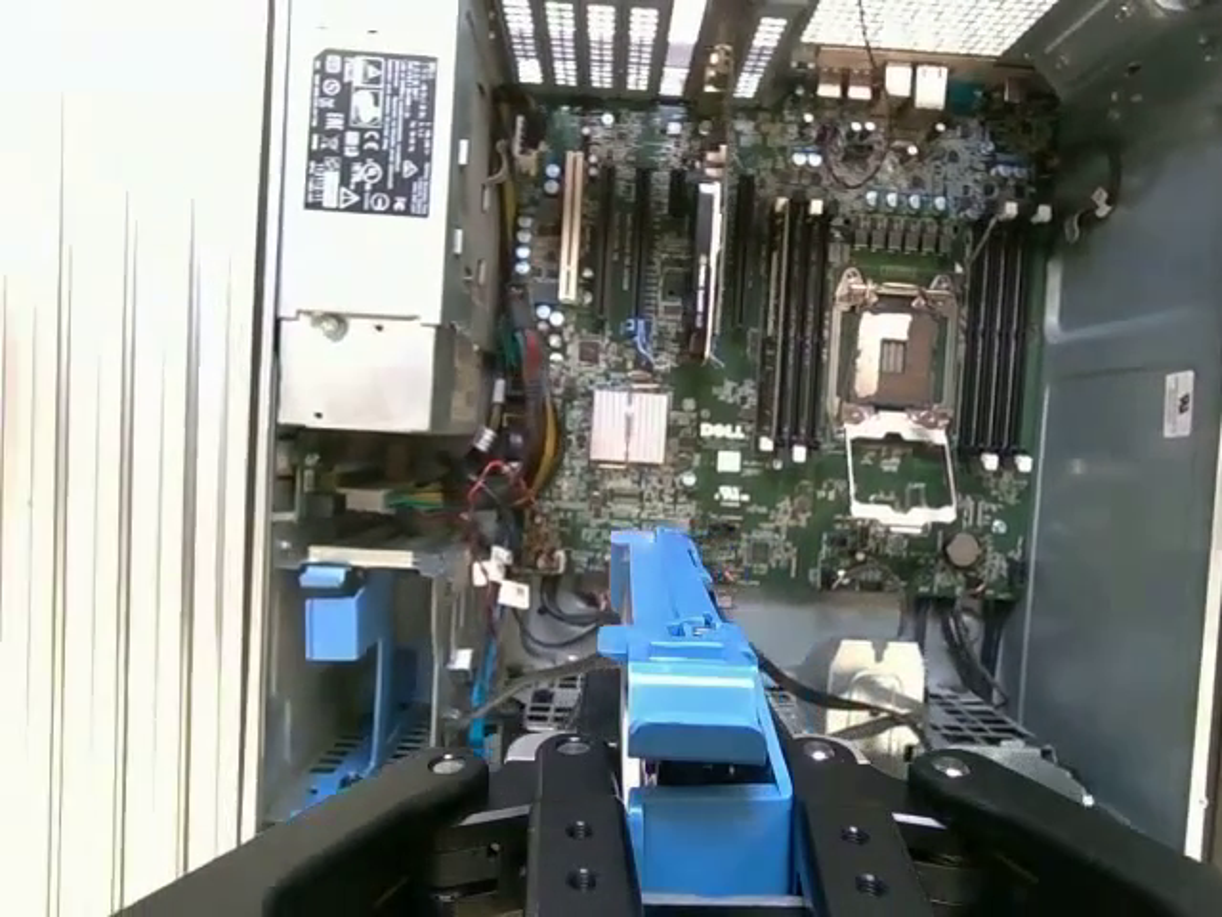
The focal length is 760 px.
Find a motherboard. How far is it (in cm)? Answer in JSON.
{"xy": [787, 314], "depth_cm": 45.6}
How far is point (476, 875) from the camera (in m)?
0.105
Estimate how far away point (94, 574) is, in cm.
30.8
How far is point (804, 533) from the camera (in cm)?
46.4
